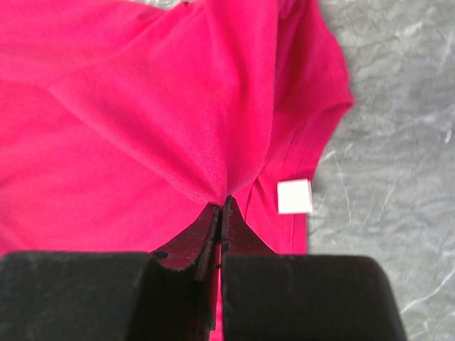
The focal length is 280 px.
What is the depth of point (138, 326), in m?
0.03
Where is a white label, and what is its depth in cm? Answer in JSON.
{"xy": [294, 196], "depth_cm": 22.9}
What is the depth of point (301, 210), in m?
0.23
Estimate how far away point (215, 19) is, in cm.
18.8
